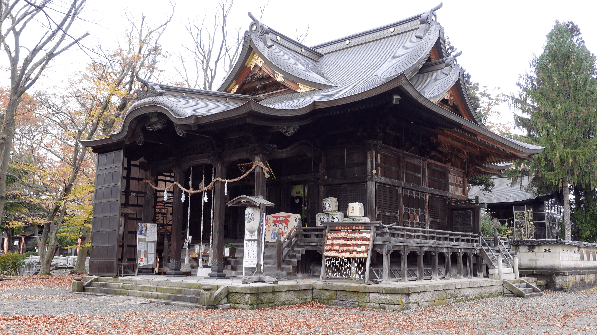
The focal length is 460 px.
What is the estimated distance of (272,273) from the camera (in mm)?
11367

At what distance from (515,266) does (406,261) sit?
19.0ft

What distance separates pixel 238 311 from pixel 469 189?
14.8 metres

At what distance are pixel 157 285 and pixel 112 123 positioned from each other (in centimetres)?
1148

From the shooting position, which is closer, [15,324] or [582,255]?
[15,324]

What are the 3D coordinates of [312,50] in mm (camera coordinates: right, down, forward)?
(616, -4970, 19375)

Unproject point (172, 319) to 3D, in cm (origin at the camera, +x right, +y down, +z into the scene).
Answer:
(-226, 273, 818)

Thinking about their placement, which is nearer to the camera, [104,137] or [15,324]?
[15,324]

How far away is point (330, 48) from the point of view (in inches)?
807

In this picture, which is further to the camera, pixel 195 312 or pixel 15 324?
pixel 195 312

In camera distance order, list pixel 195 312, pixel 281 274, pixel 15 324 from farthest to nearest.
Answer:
pixel 281 274, pixel 195 312, pixel 15 324

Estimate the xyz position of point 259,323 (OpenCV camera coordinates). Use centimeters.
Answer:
(-68, 271, 793)

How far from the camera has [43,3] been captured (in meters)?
7.25

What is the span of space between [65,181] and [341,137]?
12.9 meters

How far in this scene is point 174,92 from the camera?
1416 cm

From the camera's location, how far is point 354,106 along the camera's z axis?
38.6 ft

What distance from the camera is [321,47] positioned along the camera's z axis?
68.1 ft

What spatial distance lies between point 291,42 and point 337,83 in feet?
12.3

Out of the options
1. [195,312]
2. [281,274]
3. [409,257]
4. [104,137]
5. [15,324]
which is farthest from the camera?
[104,137]

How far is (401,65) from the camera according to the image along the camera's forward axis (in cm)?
1502

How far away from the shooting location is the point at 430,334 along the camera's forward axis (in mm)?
7250

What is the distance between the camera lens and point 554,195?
3016cm

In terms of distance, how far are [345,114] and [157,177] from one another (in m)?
7.13
